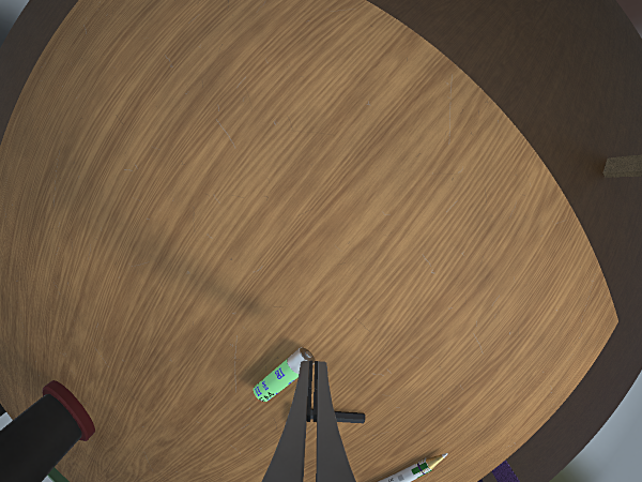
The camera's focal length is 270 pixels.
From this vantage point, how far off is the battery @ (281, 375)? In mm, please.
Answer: 158 mm
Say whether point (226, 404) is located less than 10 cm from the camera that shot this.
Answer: No
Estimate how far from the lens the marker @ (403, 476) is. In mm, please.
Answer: 180 mm
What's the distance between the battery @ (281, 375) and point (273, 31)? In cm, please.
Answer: 22.9 cm
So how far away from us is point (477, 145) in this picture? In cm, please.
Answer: 15.0 cm
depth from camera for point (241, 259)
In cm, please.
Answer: 16.1 cm
